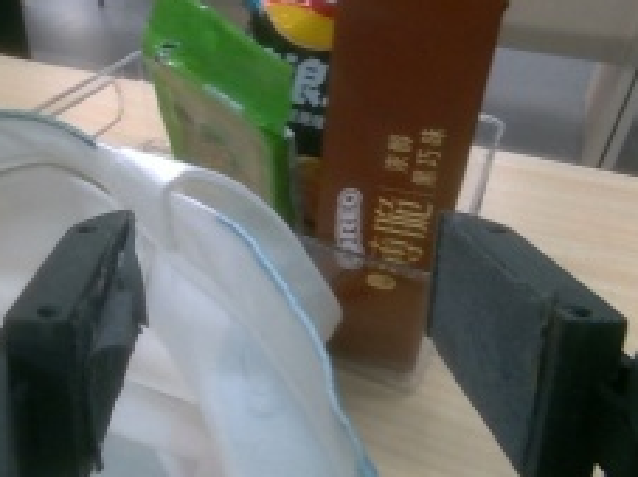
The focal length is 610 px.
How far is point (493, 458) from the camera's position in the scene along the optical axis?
283 mm

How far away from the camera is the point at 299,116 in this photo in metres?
0.304

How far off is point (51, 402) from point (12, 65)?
0.613 m

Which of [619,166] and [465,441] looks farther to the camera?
[619,166]

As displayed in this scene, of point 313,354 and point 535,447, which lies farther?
point 313,354

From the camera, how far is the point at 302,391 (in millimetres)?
148

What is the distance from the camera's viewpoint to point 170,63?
27.5cm

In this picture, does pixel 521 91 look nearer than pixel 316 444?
No

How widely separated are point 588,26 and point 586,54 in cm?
6.6

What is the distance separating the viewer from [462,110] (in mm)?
220

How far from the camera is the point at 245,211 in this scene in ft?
0.577

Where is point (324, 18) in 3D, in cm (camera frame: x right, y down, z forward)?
(0.2, -10.3, 28.5)

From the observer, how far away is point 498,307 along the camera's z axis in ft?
0.269

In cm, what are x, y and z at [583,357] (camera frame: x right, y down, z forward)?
(2.9, 1.3, 7.3)

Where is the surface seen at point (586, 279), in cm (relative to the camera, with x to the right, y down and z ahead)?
(15.5, 2.4, 38.9)

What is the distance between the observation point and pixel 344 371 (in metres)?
0.313

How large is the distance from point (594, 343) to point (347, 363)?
0.247 meters

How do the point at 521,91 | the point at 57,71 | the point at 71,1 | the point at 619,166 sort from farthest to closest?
the point at 71,1
the point at 521,91
the point at 619,166
the point at 57,71

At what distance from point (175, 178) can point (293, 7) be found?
15.6 centimetres

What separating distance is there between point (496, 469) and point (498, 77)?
2.065m

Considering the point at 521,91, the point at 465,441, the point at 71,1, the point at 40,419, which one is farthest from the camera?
the point at 71,1

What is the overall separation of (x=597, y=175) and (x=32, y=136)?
0.416 metres

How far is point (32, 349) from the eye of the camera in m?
0.066
